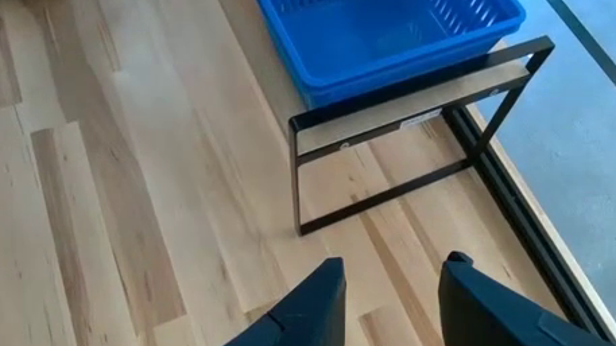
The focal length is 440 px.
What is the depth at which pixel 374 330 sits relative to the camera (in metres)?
0.384

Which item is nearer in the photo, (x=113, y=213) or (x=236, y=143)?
(x=113, y=213)

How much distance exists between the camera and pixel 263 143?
0.471 meters

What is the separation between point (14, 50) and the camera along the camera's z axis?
1.689ft

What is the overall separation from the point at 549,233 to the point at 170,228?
14.51 inches

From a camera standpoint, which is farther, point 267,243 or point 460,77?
point 267,243

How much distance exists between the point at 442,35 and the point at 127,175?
320 mm

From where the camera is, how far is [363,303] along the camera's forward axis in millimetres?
395

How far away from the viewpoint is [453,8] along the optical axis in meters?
0.315

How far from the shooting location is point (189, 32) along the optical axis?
53.6cm

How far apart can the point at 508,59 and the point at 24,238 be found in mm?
435

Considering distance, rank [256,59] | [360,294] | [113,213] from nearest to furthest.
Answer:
[256,59]
[360,294]
[113,213]

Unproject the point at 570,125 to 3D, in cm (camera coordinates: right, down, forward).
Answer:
(95.8, -17.4, 151.0)

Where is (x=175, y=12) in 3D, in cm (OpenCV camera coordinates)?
(-15.4, -18.9, 54.9)

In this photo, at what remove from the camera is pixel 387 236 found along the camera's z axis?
1.395ft

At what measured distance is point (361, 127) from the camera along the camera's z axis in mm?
296

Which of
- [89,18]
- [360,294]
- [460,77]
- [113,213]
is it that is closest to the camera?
[460,77]

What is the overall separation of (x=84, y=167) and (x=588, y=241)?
1424mm

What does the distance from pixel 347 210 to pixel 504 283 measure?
171 mm

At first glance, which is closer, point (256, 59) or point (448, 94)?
point (448, 94)

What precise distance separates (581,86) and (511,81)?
1580 mm

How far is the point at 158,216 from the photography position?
0.430 m

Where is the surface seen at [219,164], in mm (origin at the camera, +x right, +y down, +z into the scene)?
(-88, -7, 457)
